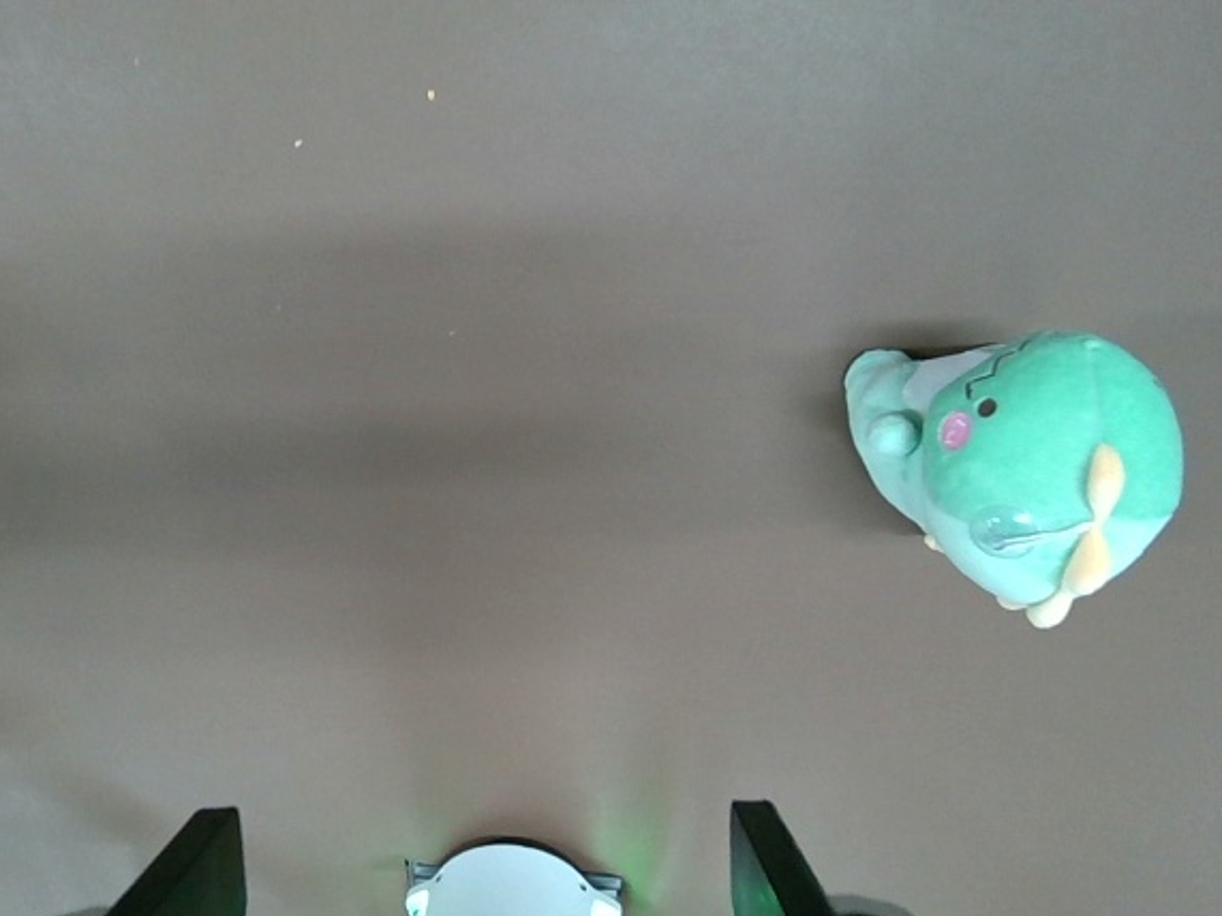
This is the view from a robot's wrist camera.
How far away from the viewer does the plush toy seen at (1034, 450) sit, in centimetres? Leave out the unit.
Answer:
34.3
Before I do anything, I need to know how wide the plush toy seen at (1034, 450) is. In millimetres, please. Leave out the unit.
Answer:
141
